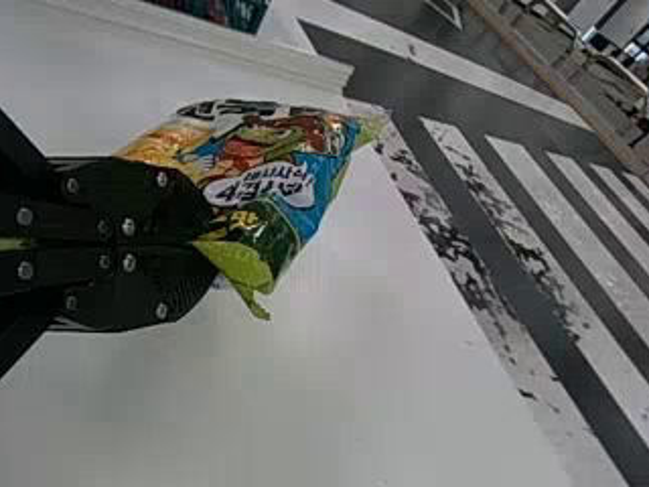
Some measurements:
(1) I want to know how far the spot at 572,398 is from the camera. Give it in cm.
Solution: Its depth is about 172.1 cm.
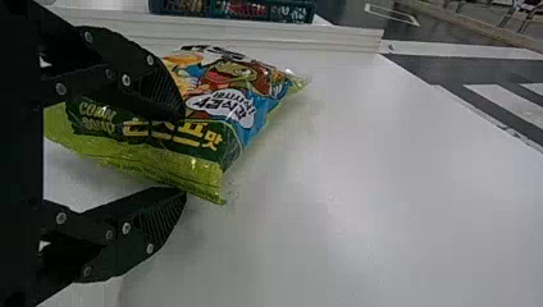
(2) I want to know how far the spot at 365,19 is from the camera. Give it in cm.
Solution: Its depth is about 469.9 cm.
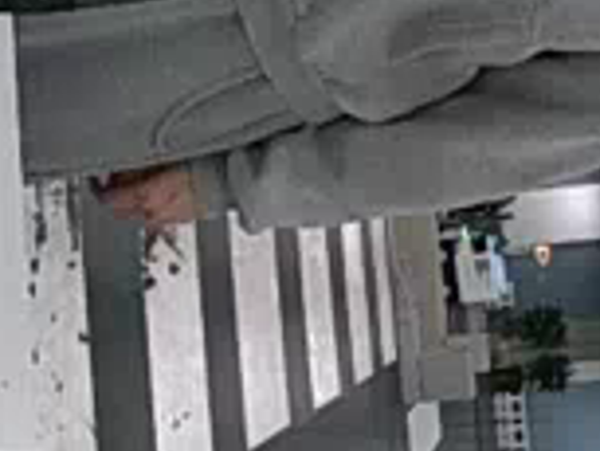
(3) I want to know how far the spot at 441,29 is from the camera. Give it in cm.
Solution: Its depth is about 65.9 cm.
